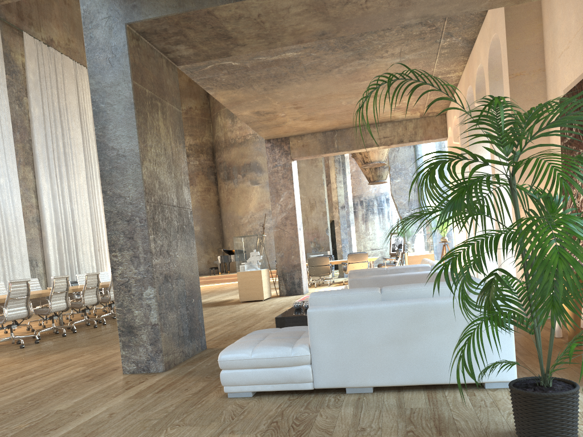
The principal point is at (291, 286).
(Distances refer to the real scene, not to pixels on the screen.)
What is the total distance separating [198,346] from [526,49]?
493 centimetres

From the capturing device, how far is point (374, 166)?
16.6m

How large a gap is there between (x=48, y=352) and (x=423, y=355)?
17.8ft

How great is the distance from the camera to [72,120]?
17.6m

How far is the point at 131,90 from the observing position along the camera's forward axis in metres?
4.65

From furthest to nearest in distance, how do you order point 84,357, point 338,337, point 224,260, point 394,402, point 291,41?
point 224,260 → point 84,357 → point 291,41 → point 338,337 → point 394,402

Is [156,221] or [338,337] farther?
[156,221]

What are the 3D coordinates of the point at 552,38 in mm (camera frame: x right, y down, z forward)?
(2722, -2579, 5218)

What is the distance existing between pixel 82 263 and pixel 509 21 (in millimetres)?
15602

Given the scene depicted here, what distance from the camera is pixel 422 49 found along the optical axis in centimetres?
740

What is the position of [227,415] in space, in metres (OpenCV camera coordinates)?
(-0.42, 0.85, 3.28)

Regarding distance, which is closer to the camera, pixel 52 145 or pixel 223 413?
pixel 223 413

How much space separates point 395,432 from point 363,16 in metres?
4.08

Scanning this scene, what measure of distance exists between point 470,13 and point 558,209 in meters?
5.13

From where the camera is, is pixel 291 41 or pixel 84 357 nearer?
pixel 291 41

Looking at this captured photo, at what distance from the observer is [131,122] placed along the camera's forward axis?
4.67 m

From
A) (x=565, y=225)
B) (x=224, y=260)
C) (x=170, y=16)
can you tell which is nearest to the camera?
(x=565, y=225)

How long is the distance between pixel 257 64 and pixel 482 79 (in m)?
3.38

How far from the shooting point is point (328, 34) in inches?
206

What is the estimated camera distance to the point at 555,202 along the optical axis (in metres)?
2.45

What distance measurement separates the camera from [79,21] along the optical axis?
18.8 meters

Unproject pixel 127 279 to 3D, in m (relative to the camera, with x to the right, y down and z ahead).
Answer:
(-1.58, -0.06, 4.81)

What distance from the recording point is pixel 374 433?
107 inches
